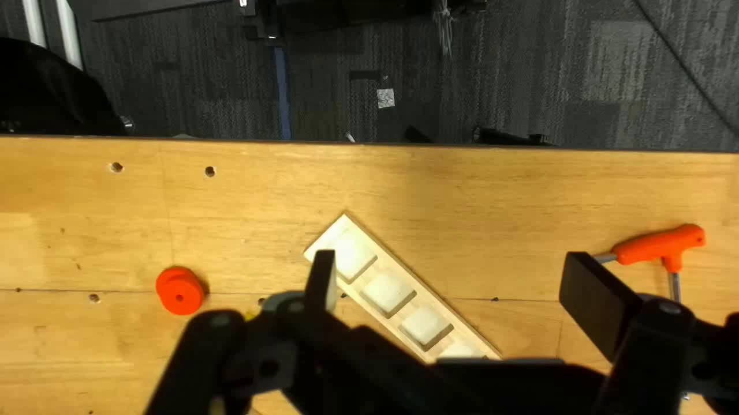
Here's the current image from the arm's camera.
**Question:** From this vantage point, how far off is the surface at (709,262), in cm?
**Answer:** 38.7 cm

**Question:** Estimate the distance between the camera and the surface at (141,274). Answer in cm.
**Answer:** 39.5 cm

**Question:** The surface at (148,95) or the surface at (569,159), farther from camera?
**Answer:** the surface at (148,95)

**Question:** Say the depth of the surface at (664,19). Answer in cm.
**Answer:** 115.0 cm

